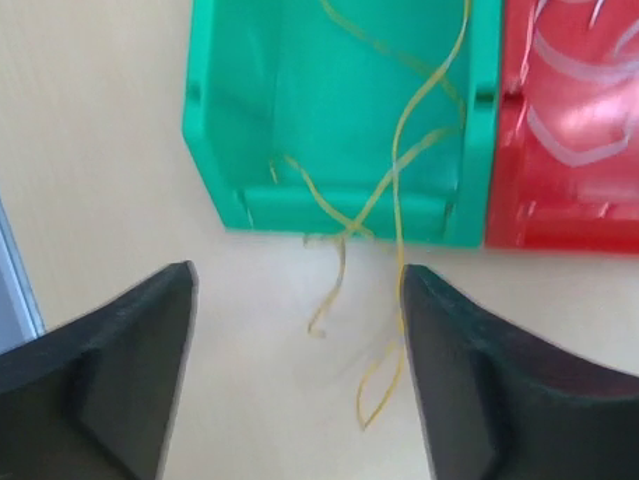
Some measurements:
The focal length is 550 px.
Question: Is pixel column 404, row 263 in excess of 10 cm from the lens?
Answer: yep

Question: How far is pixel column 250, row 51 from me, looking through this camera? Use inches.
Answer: 9.9

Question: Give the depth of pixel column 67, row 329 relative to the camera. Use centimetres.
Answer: 9.8

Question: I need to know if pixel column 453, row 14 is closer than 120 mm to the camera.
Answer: nope

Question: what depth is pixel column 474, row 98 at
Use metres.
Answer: 0.189

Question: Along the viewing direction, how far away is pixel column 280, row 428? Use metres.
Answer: 0.292

